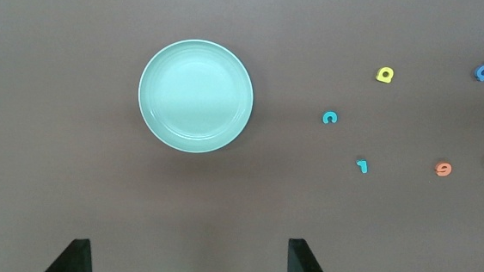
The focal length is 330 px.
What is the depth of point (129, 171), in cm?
64.3
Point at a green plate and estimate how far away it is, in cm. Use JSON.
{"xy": [194, 89], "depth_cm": 59.1}
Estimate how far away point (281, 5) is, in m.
0.55
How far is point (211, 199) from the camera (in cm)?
64.8
